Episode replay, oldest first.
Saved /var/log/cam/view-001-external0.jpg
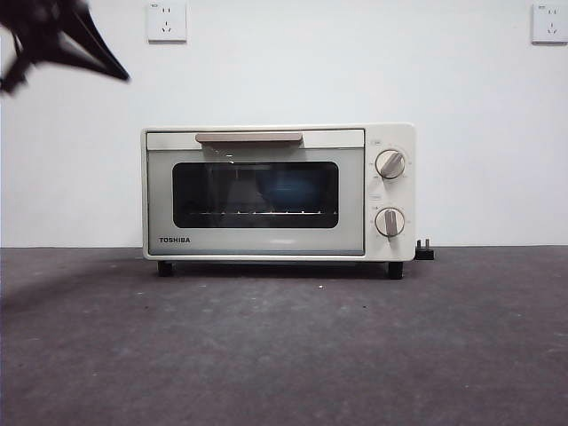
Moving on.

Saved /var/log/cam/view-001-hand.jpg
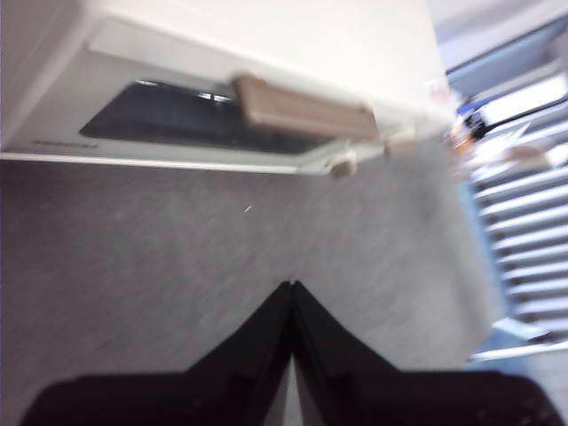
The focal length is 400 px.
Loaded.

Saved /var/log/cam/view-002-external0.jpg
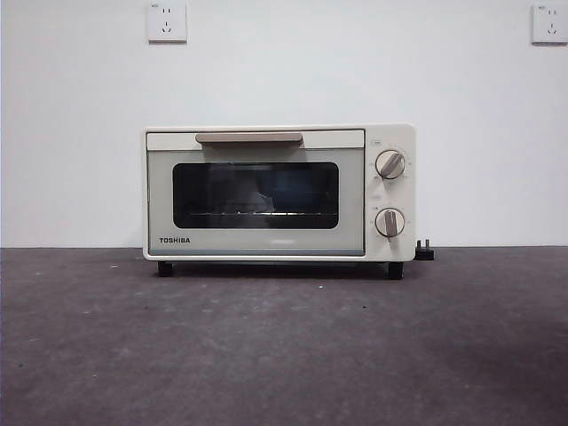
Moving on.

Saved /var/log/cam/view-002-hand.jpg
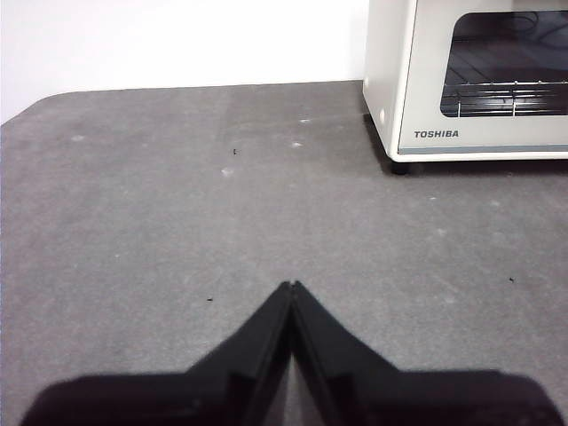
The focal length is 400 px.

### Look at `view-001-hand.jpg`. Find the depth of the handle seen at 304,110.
The handle seen at 304,110 sits about 0.248 m away.

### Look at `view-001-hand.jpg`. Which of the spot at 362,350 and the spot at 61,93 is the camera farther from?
The spot at 61,93 is deeper.

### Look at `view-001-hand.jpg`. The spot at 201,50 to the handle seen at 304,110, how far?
It comes to 0.077 m.

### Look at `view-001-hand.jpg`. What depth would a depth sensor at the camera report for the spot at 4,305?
I'd estimate 0.275 m.

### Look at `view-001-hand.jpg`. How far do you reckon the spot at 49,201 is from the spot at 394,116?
They're about 0.283 m apart.

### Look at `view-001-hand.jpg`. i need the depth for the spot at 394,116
The depth is 0.342 m.

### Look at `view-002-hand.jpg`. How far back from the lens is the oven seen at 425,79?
It's 0.353 m away.

